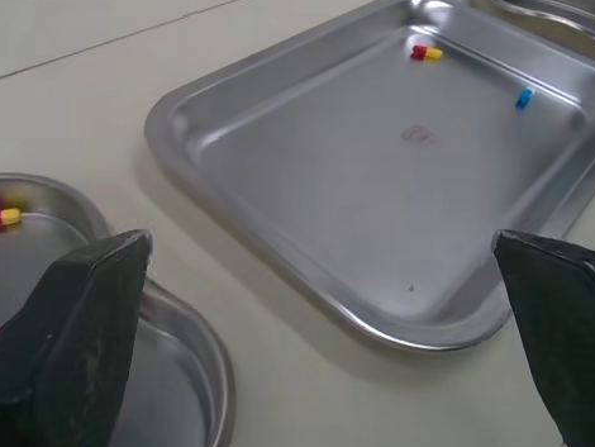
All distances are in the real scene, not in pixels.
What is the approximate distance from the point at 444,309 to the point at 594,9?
16.28 inches

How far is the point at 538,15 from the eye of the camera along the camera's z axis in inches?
16.48

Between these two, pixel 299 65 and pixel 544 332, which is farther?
pixel 299 65

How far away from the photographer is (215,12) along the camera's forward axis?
1.318 ft

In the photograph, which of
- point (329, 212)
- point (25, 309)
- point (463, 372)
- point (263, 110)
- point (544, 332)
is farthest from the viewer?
point (263, 110)

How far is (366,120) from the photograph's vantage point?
12.94 inches

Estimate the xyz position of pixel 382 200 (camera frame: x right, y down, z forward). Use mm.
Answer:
(48, -13, 280)

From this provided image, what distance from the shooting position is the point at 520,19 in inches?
16.67

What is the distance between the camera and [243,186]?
0.892 feet

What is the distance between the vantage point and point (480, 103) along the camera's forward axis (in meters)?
0.362

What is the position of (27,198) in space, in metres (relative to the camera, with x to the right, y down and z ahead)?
(-0.126, -0.012, 0.227)

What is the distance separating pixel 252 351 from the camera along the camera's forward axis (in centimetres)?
20.6

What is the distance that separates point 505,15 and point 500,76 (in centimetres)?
7.5

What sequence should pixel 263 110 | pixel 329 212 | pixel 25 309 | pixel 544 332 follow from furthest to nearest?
pixel 263 110 → pixel 329 212 → pixel 544 332 → pixel 25 309

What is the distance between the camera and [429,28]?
1.376 feet

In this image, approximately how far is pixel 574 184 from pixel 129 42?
0.306 meters

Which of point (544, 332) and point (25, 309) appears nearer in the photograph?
point (25, 309)

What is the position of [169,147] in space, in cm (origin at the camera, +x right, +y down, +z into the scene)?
(-6.5, -3.8, 24.9)

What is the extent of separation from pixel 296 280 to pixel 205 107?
133mm

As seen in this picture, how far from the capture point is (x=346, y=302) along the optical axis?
0.201 metres

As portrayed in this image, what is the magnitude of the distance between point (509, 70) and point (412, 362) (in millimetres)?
283

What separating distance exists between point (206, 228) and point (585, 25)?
43.2 centimetres
